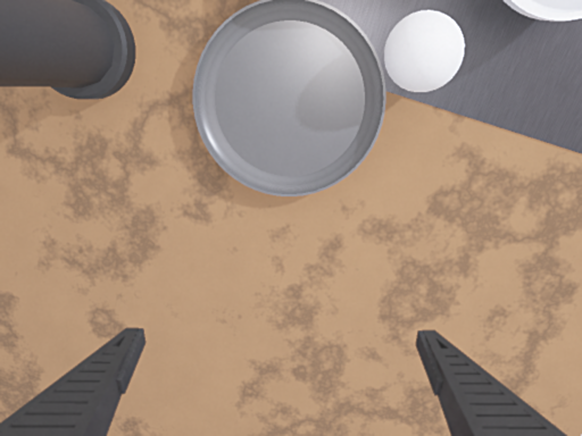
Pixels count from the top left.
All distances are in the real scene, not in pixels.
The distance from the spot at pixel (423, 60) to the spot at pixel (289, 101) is 0.121 m.
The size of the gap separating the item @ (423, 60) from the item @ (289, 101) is 0.005 m.
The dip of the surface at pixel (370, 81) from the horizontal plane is 28 deg.
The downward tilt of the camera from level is 74 deg.
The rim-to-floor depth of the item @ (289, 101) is 0.011 m.
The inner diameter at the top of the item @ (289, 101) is 0.164 m.
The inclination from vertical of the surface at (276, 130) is 90 deg.
